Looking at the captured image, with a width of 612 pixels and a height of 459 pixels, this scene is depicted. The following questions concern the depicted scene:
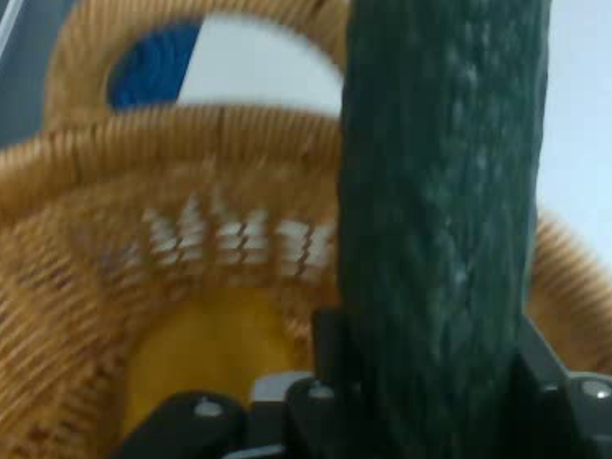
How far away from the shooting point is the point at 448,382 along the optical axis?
14.7 cm

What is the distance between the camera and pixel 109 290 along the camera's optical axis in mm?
331

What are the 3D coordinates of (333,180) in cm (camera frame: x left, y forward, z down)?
(-0.8, 29.9, -1.5)

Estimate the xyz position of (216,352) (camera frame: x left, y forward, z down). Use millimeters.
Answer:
(26, 284, 35)

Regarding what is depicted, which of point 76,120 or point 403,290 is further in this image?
point 76,120

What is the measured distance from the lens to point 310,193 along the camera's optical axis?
0.998ft

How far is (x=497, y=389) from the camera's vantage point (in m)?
0.151

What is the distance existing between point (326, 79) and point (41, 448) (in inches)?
6.90

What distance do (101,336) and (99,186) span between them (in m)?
0.060

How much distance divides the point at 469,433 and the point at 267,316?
0.487 ft

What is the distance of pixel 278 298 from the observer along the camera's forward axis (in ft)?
1.051

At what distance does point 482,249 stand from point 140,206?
0.185 m

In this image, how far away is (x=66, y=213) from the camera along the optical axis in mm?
308

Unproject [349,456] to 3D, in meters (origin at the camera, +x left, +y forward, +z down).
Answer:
(-0.005, 0.115, 0.026)

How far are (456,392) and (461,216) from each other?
2.6cm

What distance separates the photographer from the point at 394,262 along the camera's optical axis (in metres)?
0.145

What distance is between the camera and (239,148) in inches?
11.62

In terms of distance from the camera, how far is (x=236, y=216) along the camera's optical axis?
1.031ft

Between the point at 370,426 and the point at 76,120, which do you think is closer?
the point at 370,426

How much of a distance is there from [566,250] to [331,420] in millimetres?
152

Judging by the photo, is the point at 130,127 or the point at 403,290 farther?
the point at 130,127

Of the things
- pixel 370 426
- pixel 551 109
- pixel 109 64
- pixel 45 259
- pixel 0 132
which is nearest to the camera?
pixel 370 426

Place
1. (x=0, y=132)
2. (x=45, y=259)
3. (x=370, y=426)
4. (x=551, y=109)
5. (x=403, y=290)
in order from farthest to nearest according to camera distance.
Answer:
(x=0, y=132) > (x=551, y=109) > (x=45, y=259) > (x=403, y=290) > (x=370, y=426)
